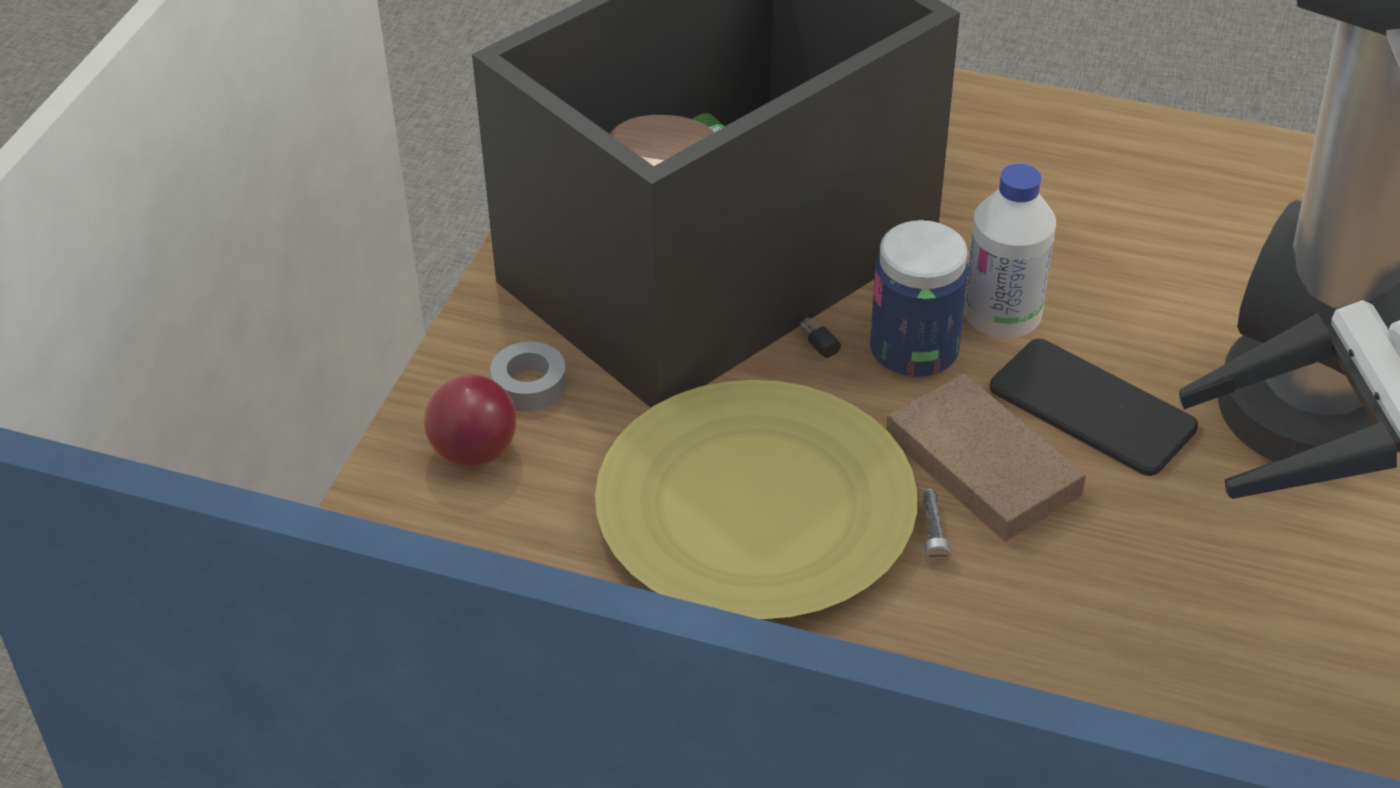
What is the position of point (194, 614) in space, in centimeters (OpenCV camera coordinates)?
(-25.4, 11.1, 100.4)

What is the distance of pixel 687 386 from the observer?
58.95 inches

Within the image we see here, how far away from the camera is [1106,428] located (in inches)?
57.73

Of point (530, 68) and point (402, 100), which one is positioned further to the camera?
point (402, 100)

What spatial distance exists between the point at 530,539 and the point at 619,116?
0.365m

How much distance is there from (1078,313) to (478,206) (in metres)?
1.433

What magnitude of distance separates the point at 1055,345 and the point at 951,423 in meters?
0.133

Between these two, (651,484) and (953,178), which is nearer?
(651,484)

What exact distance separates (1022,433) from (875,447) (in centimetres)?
10.6

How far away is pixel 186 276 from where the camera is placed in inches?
68.04

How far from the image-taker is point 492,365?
59.16 inches

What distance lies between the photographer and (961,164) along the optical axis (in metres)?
1.701

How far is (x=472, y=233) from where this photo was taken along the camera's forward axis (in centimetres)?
280.4

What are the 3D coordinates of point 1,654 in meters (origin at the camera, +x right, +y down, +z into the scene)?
(-0.798, 0.298, 2.283)

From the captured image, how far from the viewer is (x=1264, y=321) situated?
1.396m

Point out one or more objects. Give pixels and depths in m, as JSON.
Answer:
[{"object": "phone", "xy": [1094, 406], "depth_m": 1.483}, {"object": "bolt", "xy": [936, 542], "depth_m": 1.375}]

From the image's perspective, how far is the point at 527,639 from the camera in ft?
3.036

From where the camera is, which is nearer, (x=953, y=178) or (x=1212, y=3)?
(x=953, y=178)
